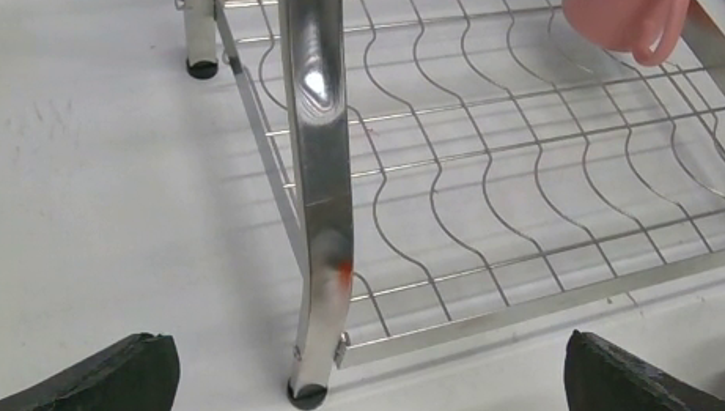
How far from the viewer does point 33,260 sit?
0.417 metres

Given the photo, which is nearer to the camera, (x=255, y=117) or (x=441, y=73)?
(x=255, y=117)

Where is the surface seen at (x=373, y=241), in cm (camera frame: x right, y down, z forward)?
(0.7, 2.5, 45.9)

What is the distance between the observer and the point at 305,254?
0.274 m

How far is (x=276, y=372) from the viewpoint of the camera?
398mm

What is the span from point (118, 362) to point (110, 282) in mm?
317

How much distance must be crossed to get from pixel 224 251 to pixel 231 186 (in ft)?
0.169

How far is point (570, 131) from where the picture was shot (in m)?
0.545

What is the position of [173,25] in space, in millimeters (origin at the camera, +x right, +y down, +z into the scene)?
(-148, -139, 548)

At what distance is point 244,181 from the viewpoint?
0.473m

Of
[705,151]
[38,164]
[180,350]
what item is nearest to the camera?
[180,350]

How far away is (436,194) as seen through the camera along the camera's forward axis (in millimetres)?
490

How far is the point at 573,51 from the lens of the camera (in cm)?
60.0

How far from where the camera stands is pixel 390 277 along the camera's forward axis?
444 mm

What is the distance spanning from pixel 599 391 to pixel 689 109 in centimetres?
52.9

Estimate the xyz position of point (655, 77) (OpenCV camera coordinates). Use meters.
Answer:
(0.254, -0.110, 0.597)

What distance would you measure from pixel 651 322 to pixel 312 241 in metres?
0.295

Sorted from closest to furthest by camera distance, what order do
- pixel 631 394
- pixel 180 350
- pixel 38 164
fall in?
pixel 631 394, pixel 180 350, pixel 38 164

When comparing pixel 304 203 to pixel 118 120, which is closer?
pixel 304 203

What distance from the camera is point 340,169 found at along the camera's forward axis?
254mm

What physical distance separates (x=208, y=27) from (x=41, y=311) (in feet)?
0.729

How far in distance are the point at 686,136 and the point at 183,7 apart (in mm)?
406
